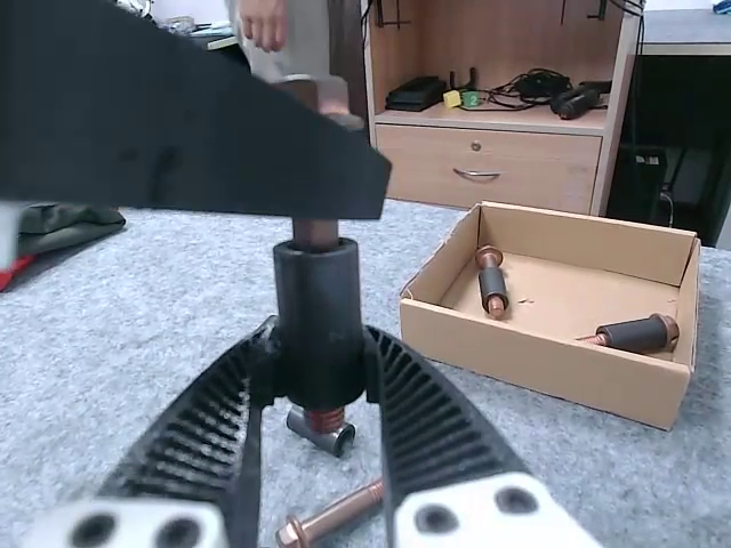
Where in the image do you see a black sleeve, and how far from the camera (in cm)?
(316, 321), 11.4 cm

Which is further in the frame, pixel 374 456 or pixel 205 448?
pixel 374 456

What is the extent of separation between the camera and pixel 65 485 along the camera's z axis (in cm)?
25.3

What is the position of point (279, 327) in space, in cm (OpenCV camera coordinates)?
(-1.9, 1.4, 12.3)

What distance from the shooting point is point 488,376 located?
298 millimetres

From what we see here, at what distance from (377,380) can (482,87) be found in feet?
4.197

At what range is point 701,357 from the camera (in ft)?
0.974

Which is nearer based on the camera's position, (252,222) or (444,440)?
(444,440)

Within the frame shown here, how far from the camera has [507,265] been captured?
0.396 m

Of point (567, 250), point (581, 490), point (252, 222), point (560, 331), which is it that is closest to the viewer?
point (581, 490)

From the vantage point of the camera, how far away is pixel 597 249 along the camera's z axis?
14.69 inches

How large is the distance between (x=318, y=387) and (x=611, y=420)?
0.678ft

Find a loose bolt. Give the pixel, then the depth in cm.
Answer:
[337,515], 22.5 cm

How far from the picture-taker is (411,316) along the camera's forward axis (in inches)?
12.05

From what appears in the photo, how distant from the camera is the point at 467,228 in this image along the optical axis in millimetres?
393

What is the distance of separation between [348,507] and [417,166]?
3.396ft

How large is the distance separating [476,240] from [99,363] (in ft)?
0.935

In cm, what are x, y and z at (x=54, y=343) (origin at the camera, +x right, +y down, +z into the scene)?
(-20.9, 5.2, 35.6)

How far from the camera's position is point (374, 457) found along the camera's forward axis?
25.7cm
